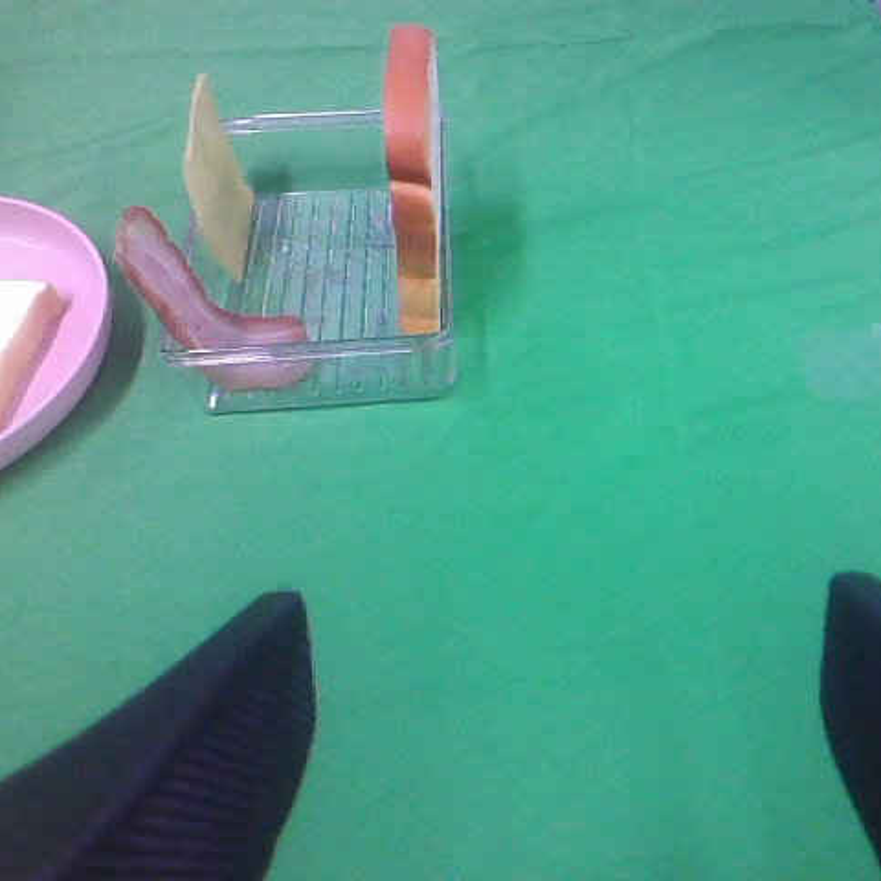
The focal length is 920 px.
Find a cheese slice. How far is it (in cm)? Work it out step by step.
Location: (219, 191)
Edge pixels: (190, 104), (243, 263)
Apparent span = sqrt((243 - 190)^2 + (263 - 104)^2) = 168 px
Actual span: about 8.8 cm
Depth = focal length * actual span / apparent span = 920 * 8.8 / 168 = 48.2 cm
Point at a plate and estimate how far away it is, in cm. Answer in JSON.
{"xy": [19, 239], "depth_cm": 51.6}
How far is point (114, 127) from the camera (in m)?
0.608
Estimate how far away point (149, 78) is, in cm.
64.6
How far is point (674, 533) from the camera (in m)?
0.413
